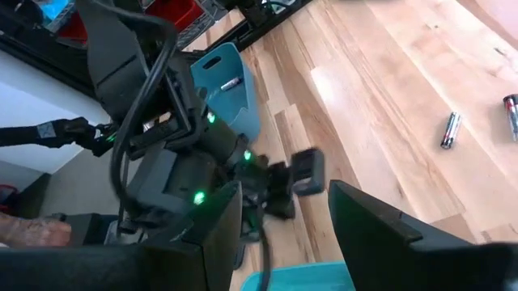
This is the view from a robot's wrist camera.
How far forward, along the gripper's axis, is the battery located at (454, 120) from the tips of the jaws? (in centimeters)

20.2 cm.

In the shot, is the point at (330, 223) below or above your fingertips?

Below.

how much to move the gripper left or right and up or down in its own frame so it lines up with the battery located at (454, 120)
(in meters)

0.213 m to the right, then 0.023 m down.

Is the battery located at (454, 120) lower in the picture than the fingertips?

No.

